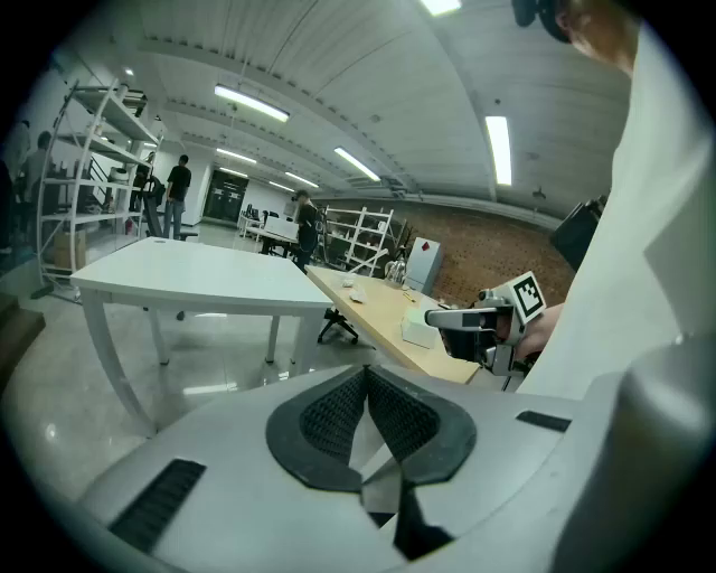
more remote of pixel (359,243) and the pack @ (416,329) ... Pixel (359,243)
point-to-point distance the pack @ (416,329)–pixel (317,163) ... 16 feet
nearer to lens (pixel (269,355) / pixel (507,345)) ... Pixel (507,345)
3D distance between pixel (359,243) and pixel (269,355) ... 12 feet
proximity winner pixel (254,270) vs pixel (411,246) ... Pixel (254,270)
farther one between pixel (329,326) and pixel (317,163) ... Pixel (317,163)
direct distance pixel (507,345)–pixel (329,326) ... 5 feet
